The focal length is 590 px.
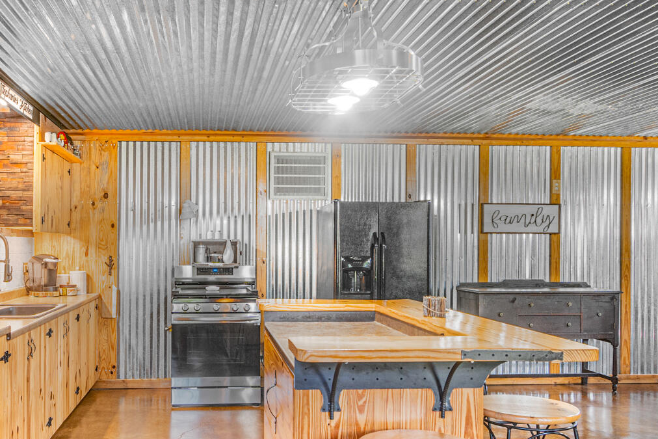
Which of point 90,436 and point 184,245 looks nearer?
point 90,436

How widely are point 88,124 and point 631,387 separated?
651 centimetres

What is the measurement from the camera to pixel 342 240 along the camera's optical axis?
6245mm

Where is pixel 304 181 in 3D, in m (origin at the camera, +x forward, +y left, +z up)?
(6.66, 0.31, 0.39)

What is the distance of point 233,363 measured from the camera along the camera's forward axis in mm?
5350

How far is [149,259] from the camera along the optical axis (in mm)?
6255

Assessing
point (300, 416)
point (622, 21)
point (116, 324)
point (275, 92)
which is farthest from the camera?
point (116, 324)

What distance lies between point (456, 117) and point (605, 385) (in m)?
3.43

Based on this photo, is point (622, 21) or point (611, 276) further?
point (611, 276)

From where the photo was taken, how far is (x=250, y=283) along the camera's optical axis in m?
5.58

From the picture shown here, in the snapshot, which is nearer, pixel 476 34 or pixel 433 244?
pixel 476 34

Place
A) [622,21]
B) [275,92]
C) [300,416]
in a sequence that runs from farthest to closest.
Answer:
[275,92] > [622,21] > [300,416]

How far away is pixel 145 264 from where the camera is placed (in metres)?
6.24

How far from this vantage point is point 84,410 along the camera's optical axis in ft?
16.6

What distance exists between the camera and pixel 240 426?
4.67 metres

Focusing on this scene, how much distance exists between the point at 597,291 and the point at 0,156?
230 inches

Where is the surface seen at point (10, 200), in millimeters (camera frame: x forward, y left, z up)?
(4279, 2436, 140)

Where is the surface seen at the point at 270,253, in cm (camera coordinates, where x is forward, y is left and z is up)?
(646, 68, -40)

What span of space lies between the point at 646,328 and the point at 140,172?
235 inches

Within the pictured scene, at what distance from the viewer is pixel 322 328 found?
9.63 feet

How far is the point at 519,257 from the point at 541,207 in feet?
2.02

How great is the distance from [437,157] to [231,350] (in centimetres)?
324

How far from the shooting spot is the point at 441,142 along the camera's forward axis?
6928 millimetres
